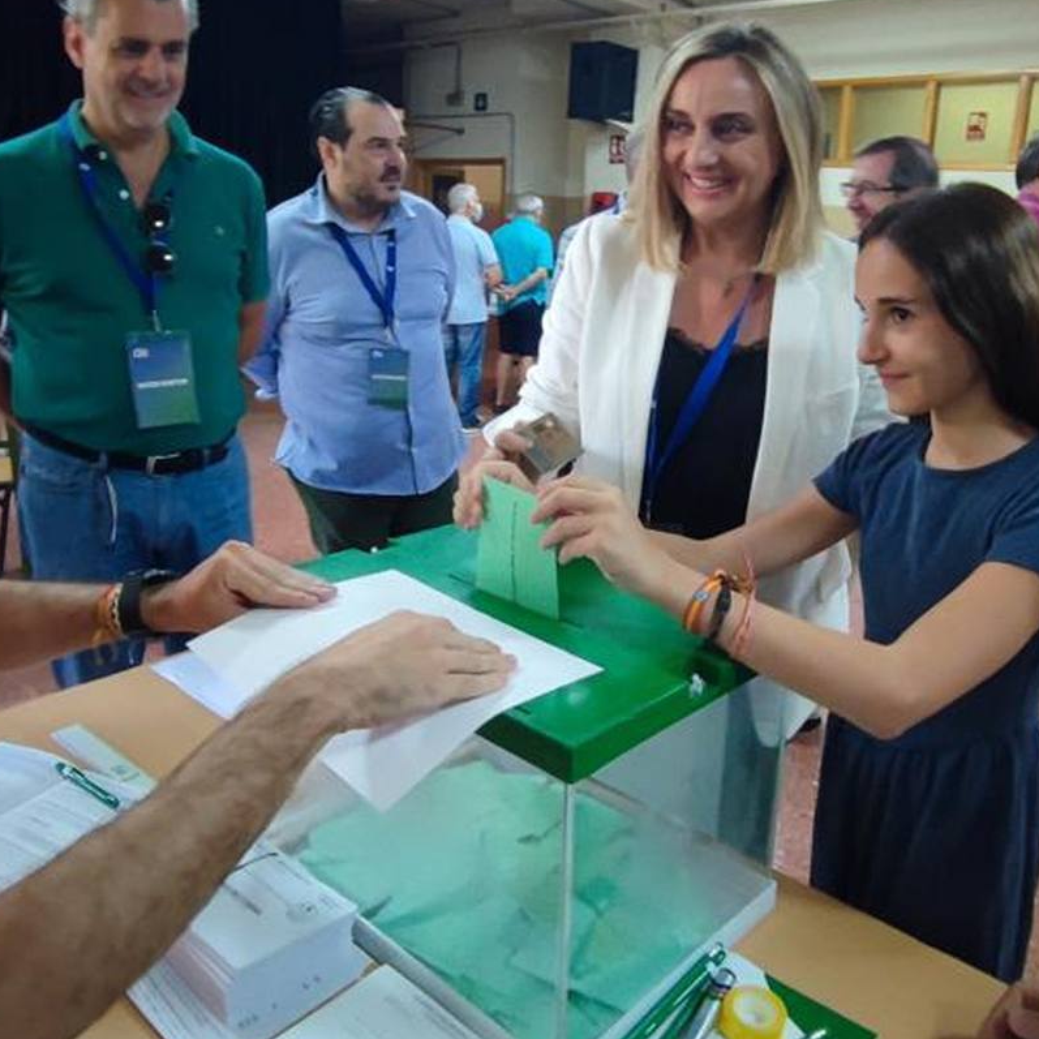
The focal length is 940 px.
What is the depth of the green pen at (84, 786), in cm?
103.9
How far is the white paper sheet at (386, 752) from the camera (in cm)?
84.6
